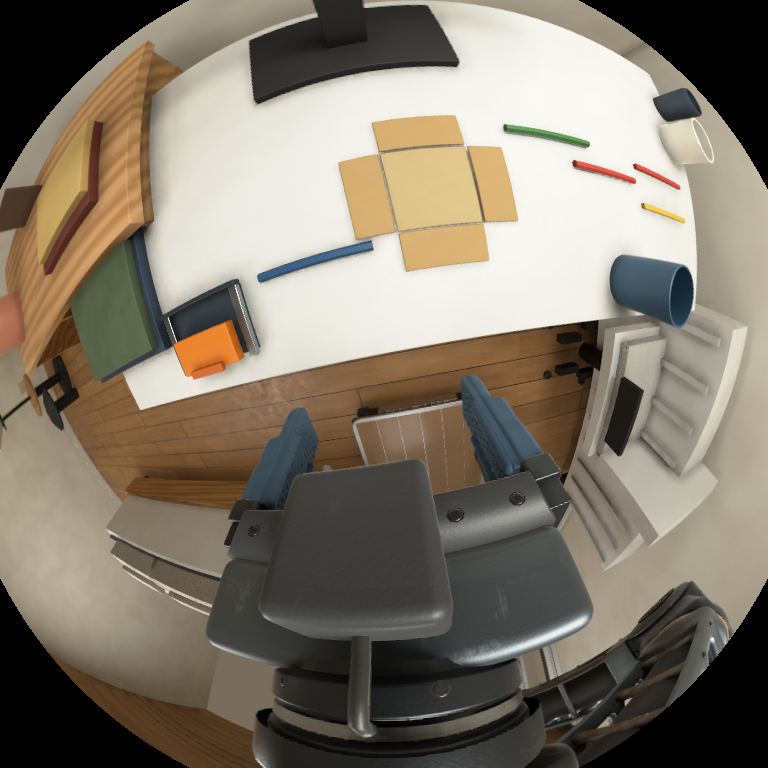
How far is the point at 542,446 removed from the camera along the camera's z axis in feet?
4.333

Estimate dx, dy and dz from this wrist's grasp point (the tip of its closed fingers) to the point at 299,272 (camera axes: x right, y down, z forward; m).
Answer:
(-0.099, -0.147, 0.115)

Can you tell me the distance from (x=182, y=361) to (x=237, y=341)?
0.324ft

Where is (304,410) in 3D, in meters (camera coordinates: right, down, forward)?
(-0.048, 0.016, 0.153)

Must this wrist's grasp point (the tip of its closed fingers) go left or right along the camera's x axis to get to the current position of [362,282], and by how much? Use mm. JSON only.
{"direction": "left", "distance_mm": 25}

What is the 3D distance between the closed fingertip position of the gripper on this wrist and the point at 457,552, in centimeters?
11.0

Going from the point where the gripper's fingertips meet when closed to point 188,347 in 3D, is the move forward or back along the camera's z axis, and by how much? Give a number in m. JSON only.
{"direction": "forward", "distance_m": 0.117}

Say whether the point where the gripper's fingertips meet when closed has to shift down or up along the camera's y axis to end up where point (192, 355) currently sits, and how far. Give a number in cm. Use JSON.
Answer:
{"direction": "up", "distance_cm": 5.5}

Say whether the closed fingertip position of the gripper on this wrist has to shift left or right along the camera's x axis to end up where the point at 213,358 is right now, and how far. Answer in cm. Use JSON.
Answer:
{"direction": "left", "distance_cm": 21.9}

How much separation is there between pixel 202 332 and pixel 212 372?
2.08 inches

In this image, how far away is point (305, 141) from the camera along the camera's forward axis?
7.76 inches

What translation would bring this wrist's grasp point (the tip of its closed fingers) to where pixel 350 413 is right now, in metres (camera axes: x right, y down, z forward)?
(-0.159, 0.122, 1.054)

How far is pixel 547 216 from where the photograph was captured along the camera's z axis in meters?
0.231

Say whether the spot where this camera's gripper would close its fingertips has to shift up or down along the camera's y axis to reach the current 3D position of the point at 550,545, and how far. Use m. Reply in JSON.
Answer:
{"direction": "down", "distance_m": 0.021}

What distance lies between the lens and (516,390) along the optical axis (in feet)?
3.781

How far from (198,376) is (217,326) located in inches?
3.01

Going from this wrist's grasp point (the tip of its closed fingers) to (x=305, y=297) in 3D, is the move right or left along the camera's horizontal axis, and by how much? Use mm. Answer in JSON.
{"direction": "left", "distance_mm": 94}

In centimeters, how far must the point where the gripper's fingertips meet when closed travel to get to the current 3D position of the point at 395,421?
91.5

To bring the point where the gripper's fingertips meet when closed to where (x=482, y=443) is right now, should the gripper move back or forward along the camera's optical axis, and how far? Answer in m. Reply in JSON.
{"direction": "back", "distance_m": 0.036}

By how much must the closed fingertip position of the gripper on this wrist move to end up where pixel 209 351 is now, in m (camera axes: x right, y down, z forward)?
(-0.224, -0.058, 0.121)
